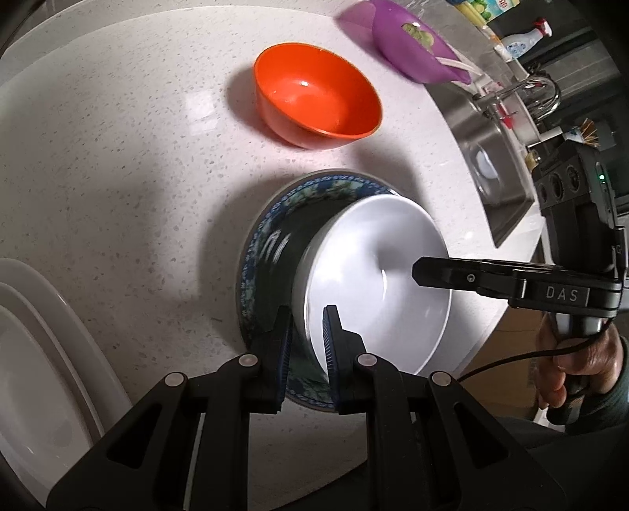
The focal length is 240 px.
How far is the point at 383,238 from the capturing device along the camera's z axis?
17.2 cm

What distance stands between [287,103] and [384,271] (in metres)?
0.180

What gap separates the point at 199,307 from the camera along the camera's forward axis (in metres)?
0.168

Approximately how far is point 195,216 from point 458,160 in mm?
437

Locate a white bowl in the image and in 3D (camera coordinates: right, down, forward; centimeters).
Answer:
[374,283], at (5.1, 1.8, 18.4)

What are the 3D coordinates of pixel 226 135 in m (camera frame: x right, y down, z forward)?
(-0.076, -0.115, 0.189)

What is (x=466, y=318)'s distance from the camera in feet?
1.009

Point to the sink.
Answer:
(491, 165)

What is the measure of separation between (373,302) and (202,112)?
9.14 inches

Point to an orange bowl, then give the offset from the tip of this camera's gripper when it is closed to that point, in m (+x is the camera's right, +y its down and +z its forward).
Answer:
[314, 94], offset (0.005, -0.209, 0.077)

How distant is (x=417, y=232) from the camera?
0.539 feet

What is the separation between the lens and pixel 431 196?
0.290 meters

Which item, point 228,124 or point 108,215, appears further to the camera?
point 228,124

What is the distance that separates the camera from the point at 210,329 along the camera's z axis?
16.9cm

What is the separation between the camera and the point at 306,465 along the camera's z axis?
18.0 centimetres

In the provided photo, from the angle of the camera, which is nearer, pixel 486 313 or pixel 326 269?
pixel 326 269

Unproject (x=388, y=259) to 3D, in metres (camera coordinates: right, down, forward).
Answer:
(0.062, -0.001, 0.181)

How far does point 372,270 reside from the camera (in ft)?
0.598

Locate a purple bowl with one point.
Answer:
(413, 43)

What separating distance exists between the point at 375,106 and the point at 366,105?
0.013 m

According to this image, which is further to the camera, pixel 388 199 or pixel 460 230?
pixel 460 230
